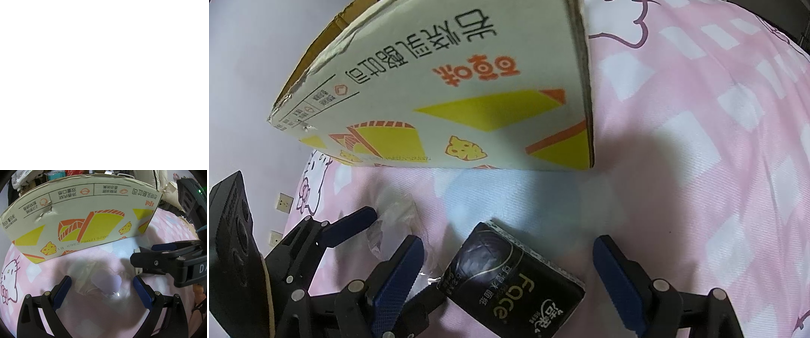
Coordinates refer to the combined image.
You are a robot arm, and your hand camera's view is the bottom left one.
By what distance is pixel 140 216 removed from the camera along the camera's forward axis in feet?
0.367

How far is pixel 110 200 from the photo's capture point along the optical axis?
0.073m

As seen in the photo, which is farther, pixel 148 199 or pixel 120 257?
pixel 120 257

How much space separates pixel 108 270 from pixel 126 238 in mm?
77

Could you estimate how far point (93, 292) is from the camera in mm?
103

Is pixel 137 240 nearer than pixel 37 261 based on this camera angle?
No

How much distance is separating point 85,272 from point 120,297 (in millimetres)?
65

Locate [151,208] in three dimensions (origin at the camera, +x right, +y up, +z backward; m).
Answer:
(0.085, 0.079, -0.101)

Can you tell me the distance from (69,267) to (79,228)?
65mm

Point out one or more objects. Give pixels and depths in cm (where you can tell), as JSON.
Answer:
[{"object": "pink bedspread", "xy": [168, 224]}, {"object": "printed cardboard box", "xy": [80, 221], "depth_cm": 8.5}, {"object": "plastic bag", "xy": [103, 283], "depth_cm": 10.2}]

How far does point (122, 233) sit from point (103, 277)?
0.266ft

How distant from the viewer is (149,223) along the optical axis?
0.648ft

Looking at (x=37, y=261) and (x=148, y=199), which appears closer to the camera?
(x=148, y=199)

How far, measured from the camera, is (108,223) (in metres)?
0.105

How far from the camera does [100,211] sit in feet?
0.270

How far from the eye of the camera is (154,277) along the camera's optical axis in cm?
11.9

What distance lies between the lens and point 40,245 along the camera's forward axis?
0.086 metres

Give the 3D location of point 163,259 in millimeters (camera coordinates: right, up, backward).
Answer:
(60, -5, -62)
